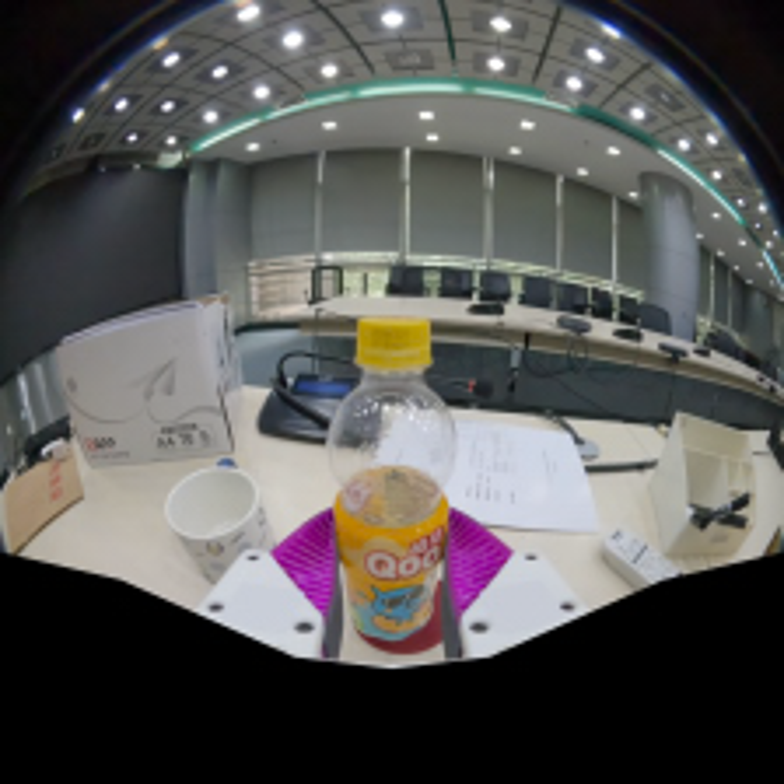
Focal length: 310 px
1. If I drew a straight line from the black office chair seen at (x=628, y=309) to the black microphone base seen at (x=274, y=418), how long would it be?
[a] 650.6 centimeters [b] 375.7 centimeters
a
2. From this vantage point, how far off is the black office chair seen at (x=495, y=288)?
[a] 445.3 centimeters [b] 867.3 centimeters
a
